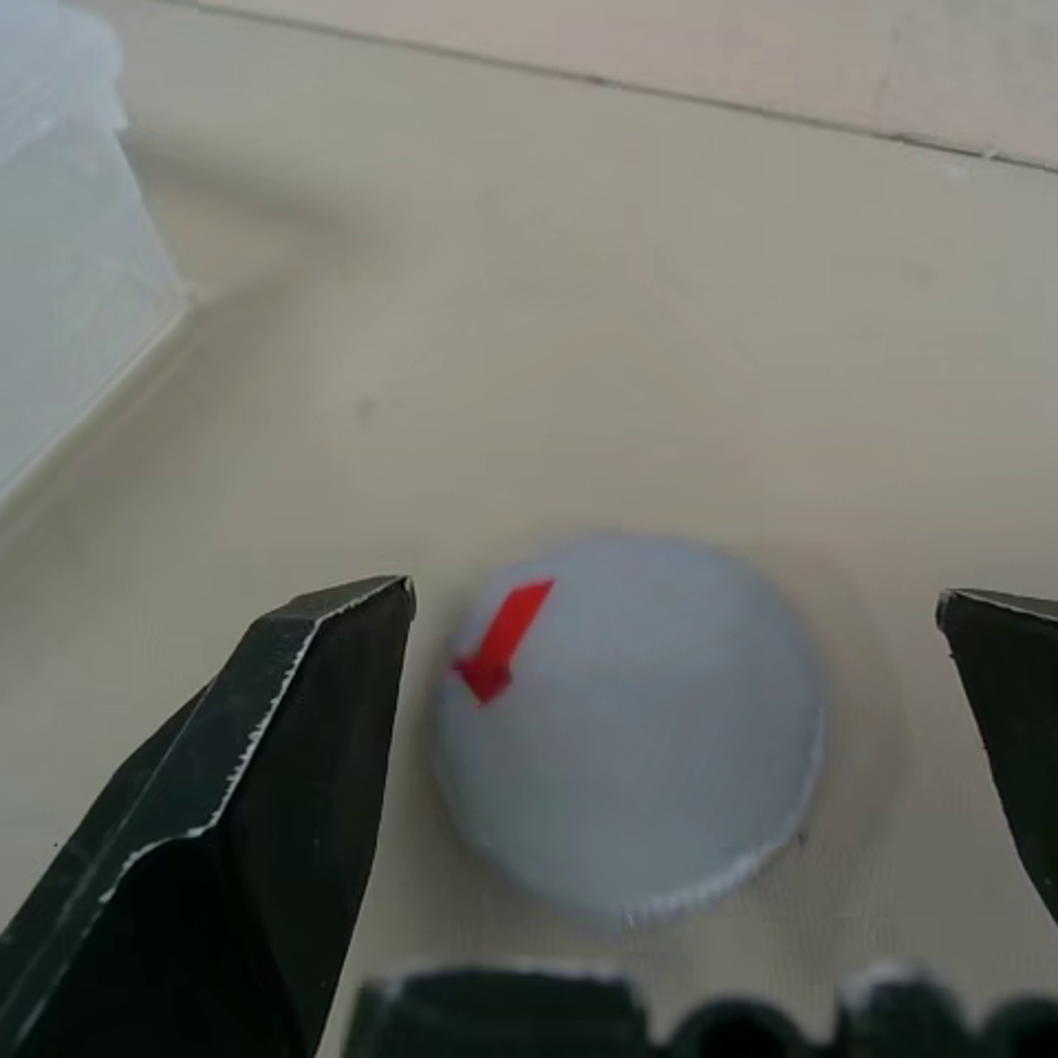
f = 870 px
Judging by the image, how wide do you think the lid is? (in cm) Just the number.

4

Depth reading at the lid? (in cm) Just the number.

10

